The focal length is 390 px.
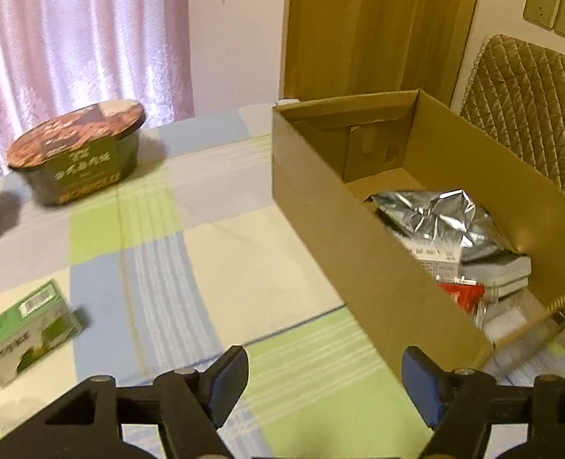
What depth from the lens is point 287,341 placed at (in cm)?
34.9

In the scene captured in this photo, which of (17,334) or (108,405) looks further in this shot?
(17,334)

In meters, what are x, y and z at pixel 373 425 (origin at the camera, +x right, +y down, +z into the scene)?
(0.072, 0.162, 0.284)

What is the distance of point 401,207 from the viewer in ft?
1.36

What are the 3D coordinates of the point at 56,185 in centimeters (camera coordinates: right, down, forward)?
(-30.7, -6.5, 45.8)

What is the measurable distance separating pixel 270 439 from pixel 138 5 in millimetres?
1416

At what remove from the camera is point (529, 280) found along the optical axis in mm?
377

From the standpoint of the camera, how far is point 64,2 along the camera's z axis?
40.47 inches

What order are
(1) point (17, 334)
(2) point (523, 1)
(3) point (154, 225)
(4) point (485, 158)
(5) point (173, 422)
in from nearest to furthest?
(5) point (173, 422) → (1) point (17, 334) → (4) point (485, 158) → (3) point (154, 225) → (2) point (523, 1)

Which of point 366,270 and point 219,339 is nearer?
point 366,270

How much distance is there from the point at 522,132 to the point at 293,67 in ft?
1.65

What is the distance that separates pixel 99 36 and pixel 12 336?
127.8 cm

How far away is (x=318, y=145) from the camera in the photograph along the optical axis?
1.541 feet

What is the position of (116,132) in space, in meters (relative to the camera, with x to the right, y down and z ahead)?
(-0.219, -0.129, 0.465)

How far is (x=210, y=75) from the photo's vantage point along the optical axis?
114.7 cm

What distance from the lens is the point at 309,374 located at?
1.060 feet

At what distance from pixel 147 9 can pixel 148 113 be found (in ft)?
1.44

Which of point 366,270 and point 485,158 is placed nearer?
point 366,270

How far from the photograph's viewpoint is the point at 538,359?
12.49 inches

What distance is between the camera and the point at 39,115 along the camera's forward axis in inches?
48.43

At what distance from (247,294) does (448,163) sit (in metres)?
0.30

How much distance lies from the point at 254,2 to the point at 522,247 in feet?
2.30

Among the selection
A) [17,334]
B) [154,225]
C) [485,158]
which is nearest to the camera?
[17,334]
